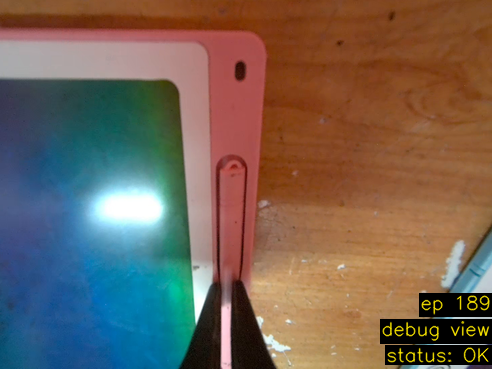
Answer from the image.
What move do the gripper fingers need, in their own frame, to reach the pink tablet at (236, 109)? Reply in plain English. 0.1 cm to the right, 7.2 cm up and 0.7 cm forward, gripper frame.
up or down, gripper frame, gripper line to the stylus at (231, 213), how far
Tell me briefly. It's 3.7 cm up.
